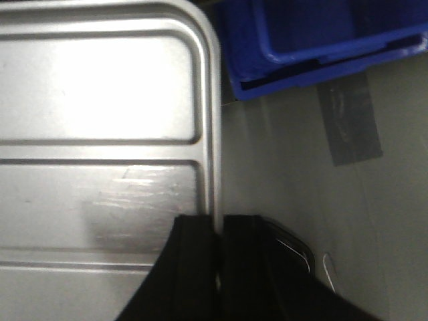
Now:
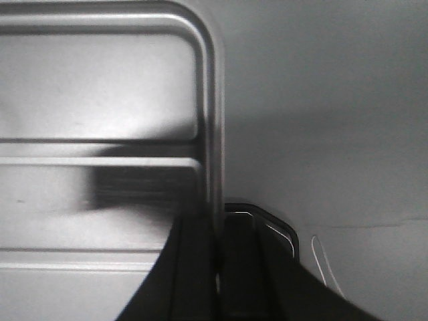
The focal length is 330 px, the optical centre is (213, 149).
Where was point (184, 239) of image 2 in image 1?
[184, 238]
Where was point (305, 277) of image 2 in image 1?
on the gripper
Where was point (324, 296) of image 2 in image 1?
on the gripper
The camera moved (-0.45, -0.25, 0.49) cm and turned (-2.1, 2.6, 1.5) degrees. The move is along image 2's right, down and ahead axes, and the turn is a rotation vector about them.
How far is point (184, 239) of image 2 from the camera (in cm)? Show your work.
Match in image 1: (184, 238)
Lens distortion: small
Without the rotation = (184, 238) rotated by (2.1, -2.6, -1.5) degrees = (171, 226)
Shift in x = 171 - 184 = -13 px
Pixels from centre = 171 - 213 = -42 px
Depth = (focal length * move right - pixels from centre * move ahead) / shift = (330 * (-0.45) - (-42) * 0.49) / (-13) = (-148.5 - (-20.58)) / (-13) = -127.92 / (-13) = 9.8 cm
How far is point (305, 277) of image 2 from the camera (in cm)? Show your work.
Match in image 1: it moves with the camera, so can't triangulate
Depth: about 7.7 cm
